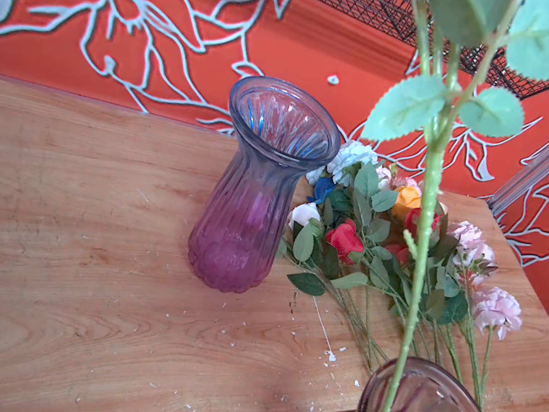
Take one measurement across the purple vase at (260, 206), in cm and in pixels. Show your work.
True span: about 22.1 cm
Endpoints: (236, 291), (294, 86)
Apparent span = sqrt((294 - 236)^2 + (291 - 86)^2) = 213 px
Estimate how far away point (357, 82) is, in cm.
57.2
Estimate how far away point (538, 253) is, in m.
0.81
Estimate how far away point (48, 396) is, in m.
0.29
